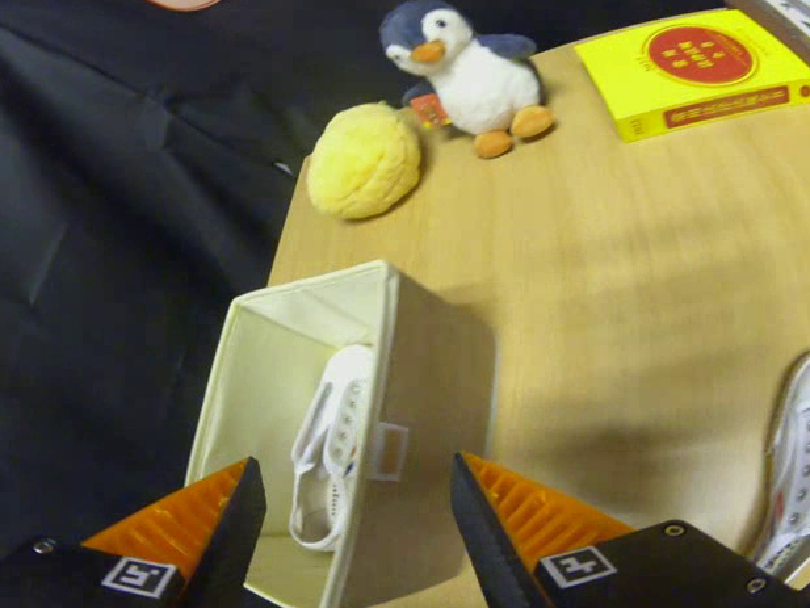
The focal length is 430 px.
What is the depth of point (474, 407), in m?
0.315
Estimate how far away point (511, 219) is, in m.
0.424
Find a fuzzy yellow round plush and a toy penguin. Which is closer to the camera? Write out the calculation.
Fuzzy yellow round plush: at (366, 155), depth: about 48.5 cm
Toy penguin: at (477, 70), depth: about 39.8 cm
Depths: 39.8 < 48.5
Answer: toy penguin
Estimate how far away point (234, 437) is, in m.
0.358
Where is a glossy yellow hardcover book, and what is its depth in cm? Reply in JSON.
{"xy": [664, 79], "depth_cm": 30.1}
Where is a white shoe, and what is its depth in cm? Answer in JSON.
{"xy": [326, 444], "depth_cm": 38.7}
